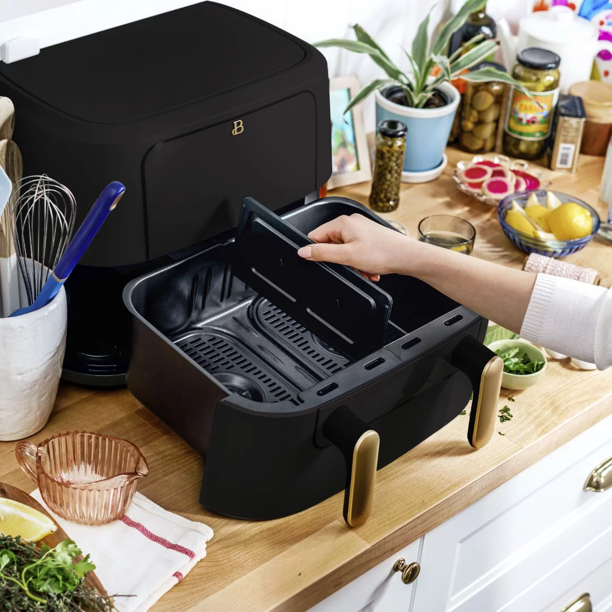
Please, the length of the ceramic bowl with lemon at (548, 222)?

End to end, the ceramic bowl with lemon at (548, 222) spans about 0.13 m.

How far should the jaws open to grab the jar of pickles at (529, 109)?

Width-wise, the jar of pickles at (529, 109) comes in at 0.06 m.

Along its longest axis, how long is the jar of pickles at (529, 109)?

The length of the jar of pickles at (529, 109) is about 0.16 m.

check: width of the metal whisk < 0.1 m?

yes

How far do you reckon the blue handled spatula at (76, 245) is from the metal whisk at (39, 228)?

The 3D distance between the blue handled spatula at (76, 245) and the metal whisk at (39, 228) comes to 0.14 m.

